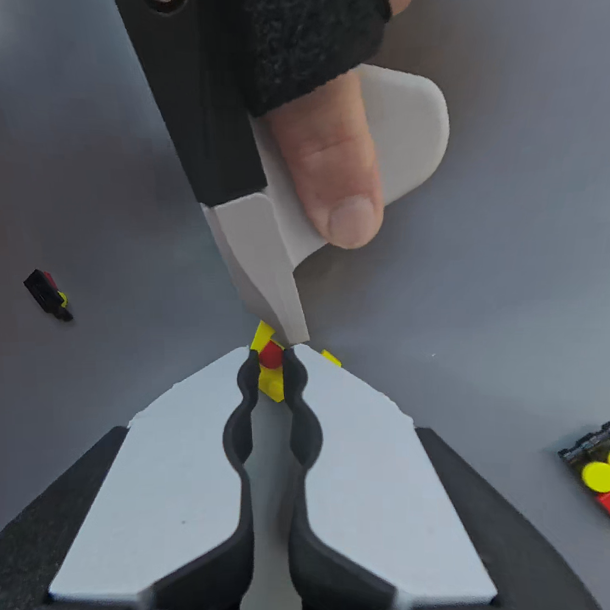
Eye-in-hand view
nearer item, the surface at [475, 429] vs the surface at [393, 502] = the surface at [393, 502]
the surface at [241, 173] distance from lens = 10.0 cm
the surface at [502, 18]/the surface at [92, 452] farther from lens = the surface at [502, 18]
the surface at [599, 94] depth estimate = 15.2 cm
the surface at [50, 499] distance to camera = 6.9 cm
